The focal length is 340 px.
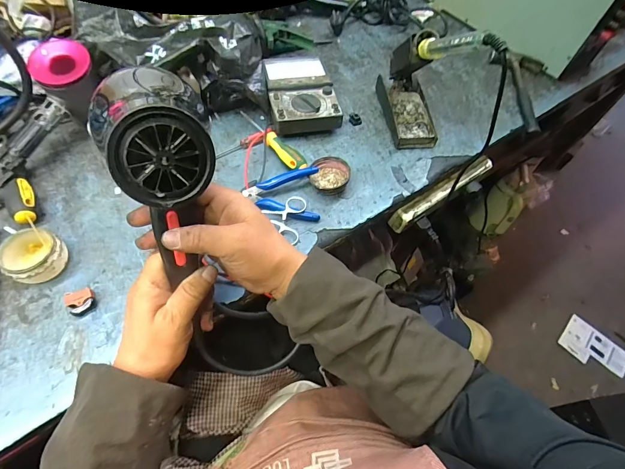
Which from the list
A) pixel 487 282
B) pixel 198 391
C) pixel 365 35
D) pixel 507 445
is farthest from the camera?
pixel 487 282

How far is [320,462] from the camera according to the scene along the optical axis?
307 millimetres

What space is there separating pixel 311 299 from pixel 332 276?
0.031m

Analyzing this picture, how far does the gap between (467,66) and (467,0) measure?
8.29 inches

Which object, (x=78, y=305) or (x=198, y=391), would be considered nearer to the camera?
(x=78, y=305)

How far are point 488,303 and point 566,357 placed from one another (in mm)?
319

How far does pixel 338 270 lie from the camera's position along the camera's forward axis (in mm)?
348

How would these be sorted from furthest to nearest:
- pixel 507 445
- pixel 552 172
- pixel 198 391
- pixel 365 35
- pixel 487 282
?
pixel 552 172 → pixel 487 282 → pixel 365 35 → pixel 198 391 → pixel 507 445

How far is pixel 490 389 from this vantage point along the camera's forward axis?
0.320 meters

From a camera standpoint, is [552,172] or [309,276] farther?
[552,172]

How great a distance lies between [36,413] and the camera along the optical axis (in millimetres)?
339

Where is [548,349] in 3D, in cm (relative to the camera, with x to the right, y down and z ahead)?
(88.1, 43.1, 126.4)

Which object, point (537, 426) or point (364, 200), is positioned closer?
point (537, 426)

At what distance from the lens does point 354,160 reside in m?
0.550

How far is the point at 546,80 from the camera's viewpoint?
2.323 feet

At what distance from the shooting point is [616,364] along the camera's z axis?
1238 mm

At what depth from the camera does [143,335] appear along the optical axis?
307 millimetres

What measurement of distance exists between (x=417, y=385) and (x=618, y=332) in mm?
1466

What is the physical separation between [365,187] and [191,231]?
30.0 centimetres

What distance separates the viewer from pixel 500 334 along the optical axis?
130.6 centimetres

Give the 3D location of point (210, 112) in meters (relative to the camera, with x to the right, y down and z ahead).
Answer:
(-0.171, -0.206, 0.571)

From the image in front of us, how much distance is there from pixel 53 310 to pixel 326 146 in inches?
17.13

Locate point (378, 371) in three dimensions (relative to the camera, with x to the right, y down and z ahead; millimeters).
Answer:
(65, 136, 335)
